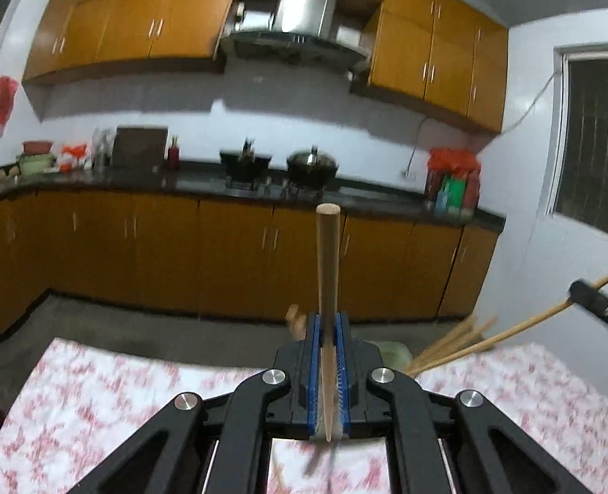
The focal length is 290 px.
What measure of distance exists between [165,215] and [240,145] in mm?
752

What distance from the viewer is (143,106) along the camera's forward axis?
159.8cm

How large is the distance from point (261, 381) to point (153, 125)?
208.5 centimetres

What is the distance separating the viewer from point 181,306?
150.9cm

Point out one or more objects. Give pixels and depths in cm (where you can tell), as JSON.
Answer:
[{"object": "counter", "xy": [190, 182], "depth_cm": 144.0}, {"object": "pale green utensil holder", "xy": [396, 351], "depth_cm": 34.8}, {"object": "wooden chopstick", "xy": [328, 272]}]

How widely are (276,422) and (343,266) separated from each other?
1.53 meters

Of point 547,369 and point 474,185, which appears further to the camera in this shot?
point 474,185

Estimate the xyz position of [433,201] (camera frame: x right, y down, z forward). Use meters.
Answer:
(0.973, -0.347, 1.975)

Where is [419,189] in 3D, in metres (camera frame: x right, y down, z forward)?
(0.901, -0.458, 2.089)

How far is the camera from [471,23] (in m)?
1.32

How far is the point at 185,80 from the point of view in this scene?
5.234 ft

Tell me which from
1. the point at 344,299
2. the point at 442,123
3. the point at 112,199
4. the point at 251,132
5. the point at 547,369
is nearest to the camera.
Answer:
the point at 547,369

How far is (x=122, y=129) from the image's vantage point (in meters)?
1.57

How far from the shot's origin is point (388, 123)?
189.6 cm

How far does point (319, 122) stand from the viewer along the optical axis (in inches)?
72.16

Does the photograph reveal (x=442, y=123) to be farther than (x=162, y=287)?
Yes

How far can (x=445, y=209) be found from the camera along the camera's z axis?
1856 mm
